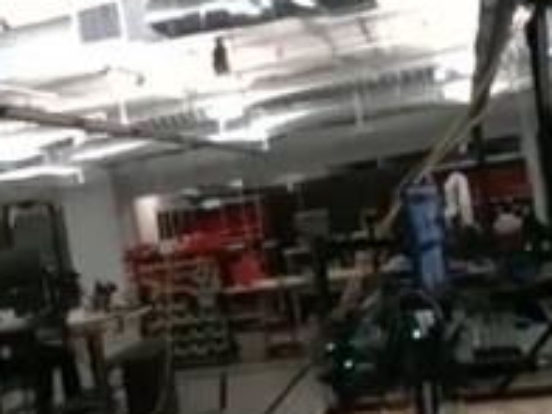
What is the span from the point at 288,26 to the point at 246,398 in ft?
8.046

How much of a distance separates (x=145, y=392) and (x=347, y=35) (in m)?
2.706

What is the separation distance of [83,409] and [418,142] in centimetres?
291.3

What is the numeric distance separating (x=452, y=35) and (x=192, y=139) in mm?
1824

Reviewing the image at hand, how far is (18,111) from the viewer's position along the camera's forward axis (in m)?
5.805

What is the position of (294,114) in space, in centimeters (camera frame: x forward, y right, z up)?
(620.3, 10.6, 60.1)

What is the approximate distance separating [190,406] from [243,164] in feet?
5.548

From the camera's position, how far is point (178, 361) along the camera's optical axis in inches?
242.90

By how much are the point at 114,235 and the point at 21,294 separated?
29.06 inches

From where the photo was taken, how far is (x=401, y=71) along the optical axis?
6203mm

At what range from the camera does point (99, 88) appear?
20.001 ft

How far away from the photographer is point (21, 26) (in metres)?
5.605

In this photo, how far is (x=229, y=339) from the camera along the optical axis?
6.152 m

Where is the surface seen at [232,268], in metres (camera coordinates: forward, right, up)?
(6.178, -0.305, -0.426)

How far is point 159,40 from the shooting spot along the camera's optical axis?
5.597 meters

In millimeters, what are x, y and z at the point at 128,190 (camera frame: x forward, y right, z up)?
(6166, -1007, 107)

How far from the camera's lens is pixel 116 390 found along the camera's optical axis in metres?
5.948

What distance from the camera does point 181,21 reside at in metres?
5.529
